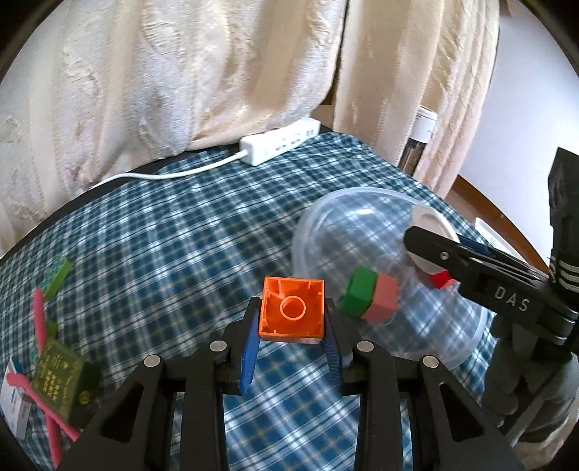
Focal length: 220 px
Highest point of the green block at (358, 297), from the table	3.4 centimeters
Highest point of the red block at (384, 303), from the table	3.4 centimeters
